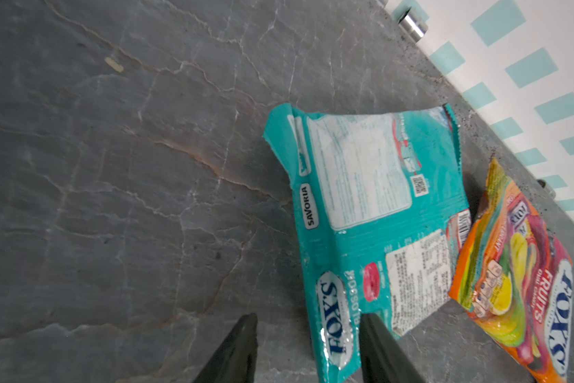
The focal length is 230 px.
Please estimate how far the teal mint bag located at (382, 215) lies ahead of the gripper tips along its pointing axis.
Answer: 4.6 cm
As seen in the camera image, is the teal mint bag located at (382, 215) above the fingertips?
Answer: yes
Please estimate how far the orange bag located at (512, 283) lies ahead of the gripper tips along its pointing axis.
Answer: 6.6 cm
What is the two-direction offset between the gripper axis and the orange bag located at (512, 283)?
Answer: 15.8 cm right and 4.4 cm down
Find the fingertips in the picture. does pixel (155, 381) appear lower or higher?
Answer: lower
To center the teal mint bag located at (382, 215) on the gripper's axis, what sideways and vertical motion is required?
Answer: 4.2 cm right and 2.4 cm up
